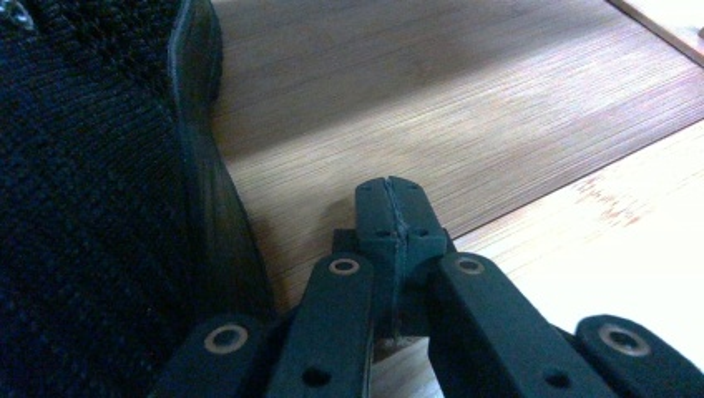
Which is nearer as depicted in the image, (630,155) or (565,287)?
(565,287)

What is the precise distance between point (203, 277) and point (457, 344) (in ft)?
0.186

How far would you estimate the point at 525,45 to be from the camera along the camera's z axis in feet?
0.517

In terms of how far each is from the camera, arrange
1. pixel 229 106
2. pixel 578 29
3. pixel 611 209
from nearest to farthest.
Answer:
pixel 611 209
pixel 229 106
pixel 578 29

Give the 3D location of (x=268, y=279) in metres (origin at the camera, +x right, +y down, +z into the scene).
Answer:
(-0.023, 0.022, 0.100)

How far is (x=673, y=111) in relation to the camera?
0.456 feet

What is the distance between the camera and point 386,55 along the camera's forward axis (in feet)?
0.509

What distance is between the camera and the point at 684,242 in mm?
115

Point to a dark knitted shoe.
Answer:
[92, 181]

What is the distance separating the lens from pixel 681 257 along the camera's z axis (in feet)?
0.369

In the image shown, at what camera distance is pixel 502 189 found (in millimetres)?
123

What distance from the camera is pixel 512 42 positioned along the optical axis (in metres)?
0.159

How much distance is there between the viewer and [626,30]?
0.533 ft

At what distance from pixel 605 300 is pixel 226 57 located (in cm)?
16.6

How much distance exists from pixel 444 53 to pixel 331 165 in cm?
7.5

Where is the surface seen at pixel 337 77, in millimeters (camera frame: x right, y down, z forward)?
(-6, -51, 149)

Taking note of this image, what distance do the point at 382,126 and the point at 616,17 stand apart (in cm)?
12.9

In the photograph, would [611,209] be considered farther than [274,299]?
Yes
